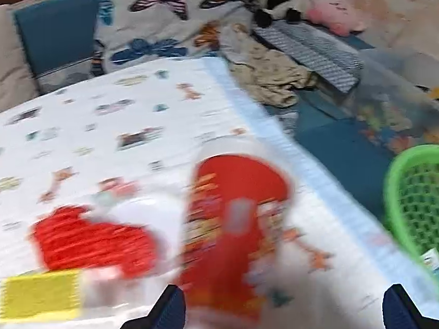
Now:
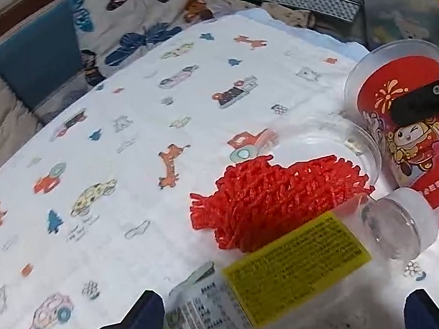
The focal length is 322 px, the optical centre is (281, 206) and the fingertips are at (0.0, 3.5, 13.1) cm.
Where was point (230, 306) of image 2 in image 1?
out of view
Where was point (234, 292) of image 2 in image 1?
[3, 293]
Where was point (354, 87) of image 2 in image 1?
[193, 168]
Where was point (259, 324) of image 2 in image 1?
[3, 319]
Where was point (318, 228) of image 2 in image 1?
[65, 277]
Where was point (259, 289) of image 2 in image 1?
[14, 298]
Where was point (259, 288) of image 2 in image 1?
[15, 298]
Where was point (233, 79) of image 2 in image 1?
[146, 124]
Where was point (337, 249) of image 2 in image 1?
[65, 297]
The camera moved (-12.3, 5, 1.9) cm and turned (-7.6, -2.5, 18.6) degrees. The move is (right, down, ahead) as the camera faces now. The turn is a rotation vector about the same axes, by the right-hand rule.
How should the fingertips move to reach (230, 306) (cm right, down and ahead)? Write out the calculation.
Match in image 1: out of view, so can't triangulate
Depth by eye: about 13.1 cm
Right of the camera: about -2.2 cm
Down from the camera: about 4.3 cm
From the fingertips = (right, down, depth) - fingertips = (-2.2, 4.3, 13.1) - (0.0, 3.5, 13.1) = (-2.2, 0.8, 0.0) cm
Between the fingers? maybe
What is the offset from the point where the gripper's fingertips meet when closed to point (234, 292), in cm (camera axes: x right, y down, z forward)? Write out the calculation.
Match in image 1: (3, 293)
Lens distortion: too large to triangulate
Depth by eye: about 13.5 cm
Right of the camera = (x - centre x) * depth / focal length = (234 - 281) * 13.5 / 322 = -2.0 cm
Down from the camera = (y - centre y) * depth / focal length = (292 - 206) * 13.5 / 322 = 3.6 cm
From the fingertips = (right, down, depth) - fingertips = (-2.0, 3.6, 13.5) - (0.0, 3.5, 13.1) = (-2.0, 0.1, 0.4) cm
Between the fingers? maybe
